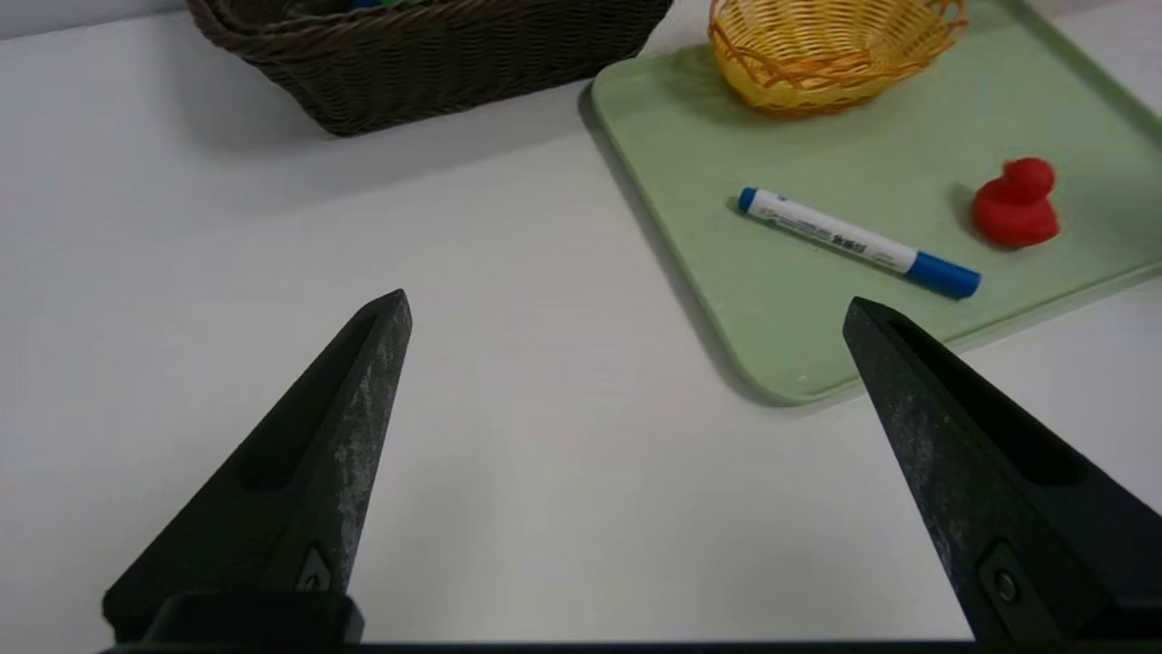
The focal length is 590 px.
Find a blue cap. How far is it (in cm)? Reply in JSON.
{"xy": [944, 275], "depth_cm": 33.4}
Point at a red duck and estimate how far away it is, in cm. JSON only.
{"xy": [1014, 204], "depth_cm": 34.7}
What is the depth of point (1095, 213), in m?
0.38
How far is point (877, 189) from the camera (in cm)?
37.9
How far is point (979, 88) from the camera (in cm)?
43.1
